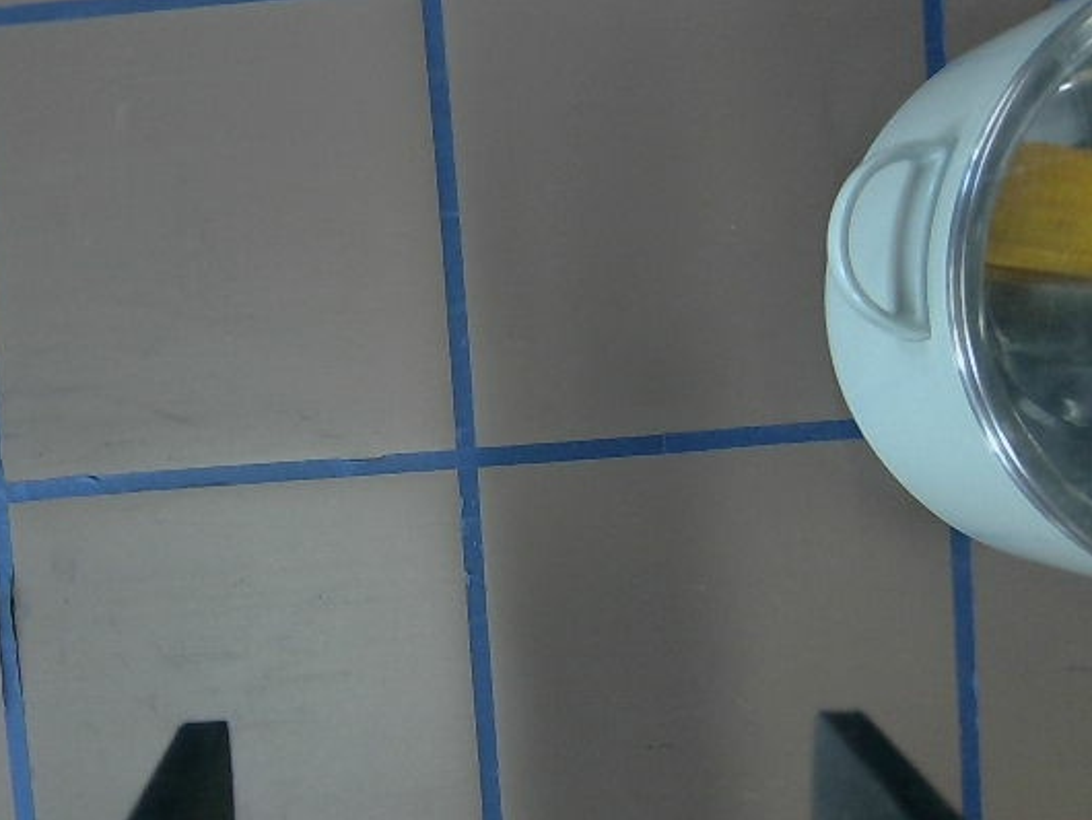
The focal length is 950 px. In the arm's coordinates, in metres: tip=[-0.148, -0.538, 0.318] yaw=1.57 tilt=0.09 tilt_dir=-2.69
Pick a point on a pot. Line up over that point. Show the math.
Pot: pixel (959, 289)
Where the gripper would land: (491, 496)
Gap right in the image ≈ 0.162 m
Gap up in the image ≈ 0.089 m
Image right, in the arm's axes = (cos(yaw), sin(yaw)) = (cos(1.57), sin(1.57)) = (0.001, 1.000)
Image up, in the arm's axes = (-sin(yaw), cos(yaw)) = (-1.000, 0.001)
Move = gap right × image right + gap up × image up = 0.162 × (0.001, 1.000) + 0.089 × (-1.000, 0.001) = (-0.089, 0.162) m
New position = tip + move = (-0.148, -0.538) + (-0.089, 0.162) = (-0.237, -0.376) m
Length of the move = √((-0.089)² + 0.162²) = 0.185 m
Already lined up (within 0.02 m)? 0.185 ≥ 0.02, so no
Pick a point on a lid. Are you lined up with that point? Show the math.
Lid: pixel (1022, 233)
Where the gripper would land: (491, 496)
Gap right in the image ≈ 0.207 m
Gap up in the image ≈ 0.114 m
Image right, in the arm's axes = (cos(yaw), sin(yaw)) = (cos(1.57), sin(1.57)) = (0.001, 1.000)
Image up, in the arm's axes = (-sin(yaw), cos(yaw)) = (-1.000, 0.001)
Move = gap right × image right + gap up × image up = 0.207 × (0.001, 1.000) + 0.114 × (-1.000, 0.001) = (-0.114, 0.207) m
New position = tip + move = (-0.148, -0.538) + (-0.114, 0.207) = (-0.262, -0.331) m
Length of the move = √((-0.114)² + 0.207²) = 0.236 m
Lined up (within 0.02 m)? 0.236 ≥ 0.02, so no
